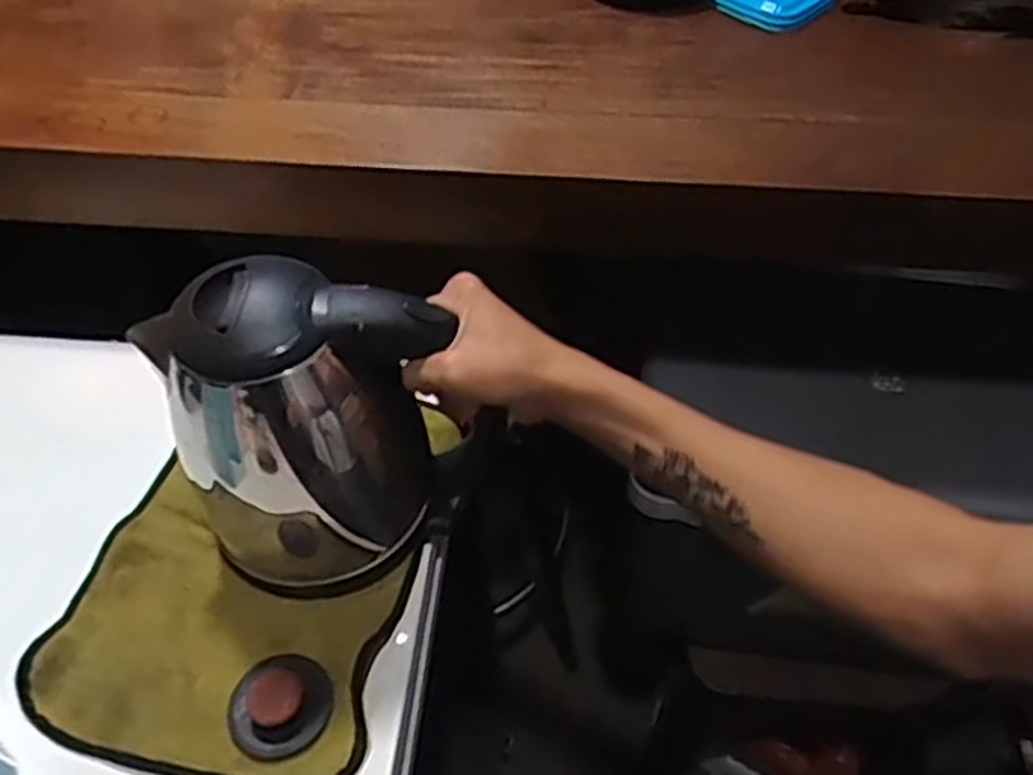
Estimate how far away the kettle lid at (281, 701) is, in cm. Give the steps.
Edges: (281, 654), (281, 760)
Physical span ≈ 6.6 cm
Span in the image = 760 - 654 = 106 px
Focal length ≈ 840 px
Distance from the camera = focal length · physical span / span in the image = 840 · 6.6 / 106 = 52.3 cm
